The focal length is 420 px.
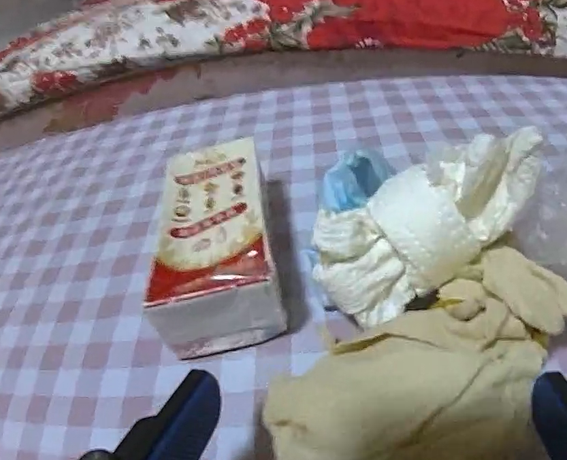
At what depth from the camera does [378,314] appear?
144mm

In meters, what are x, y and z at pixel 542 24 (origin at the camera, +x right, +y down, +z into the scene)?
(0.240, -0.213, 0.316)

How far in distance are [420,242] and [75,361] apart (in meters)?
0.163

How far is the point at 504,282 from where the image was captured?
117 millimetres

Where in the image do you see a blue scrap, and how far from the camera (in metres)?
(353,179), 0.164 metres

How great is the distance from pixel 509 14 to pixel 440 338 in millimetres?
364

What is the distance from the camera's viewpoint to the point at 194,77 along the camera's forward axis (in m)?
0.388

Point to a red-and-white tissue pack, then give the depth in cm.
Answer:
[214,240], 17.0 cm

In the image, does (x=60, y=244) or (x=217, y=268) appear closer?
(x=217, y=268)

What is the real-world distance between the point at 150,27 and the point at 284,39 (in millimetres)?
146

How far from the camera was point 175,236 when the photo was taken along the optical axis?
0.585 ft

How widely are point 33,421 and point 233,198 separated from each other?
143 mm

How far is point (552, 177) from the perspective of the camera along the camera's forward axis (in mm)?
124

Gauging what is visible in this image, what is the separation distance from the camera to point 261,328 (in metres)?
0.158

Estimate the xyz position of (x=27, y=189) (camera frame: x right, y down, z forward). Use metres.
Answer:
(-0.232, -0.040, 0.321)

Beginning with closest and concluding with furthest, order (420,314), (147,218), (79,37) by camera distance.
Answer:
(420,314)
(147,218)
(79,37)

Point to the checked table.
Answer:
(9,342)

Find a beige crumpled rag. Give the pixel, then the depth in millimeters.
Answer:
[418, 410], 94 millimeters

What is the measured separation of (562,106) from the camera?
10.61 inches

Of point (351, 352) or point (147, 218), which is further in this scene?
point (147, 218)

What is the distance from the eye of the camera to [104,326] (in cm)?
18.8
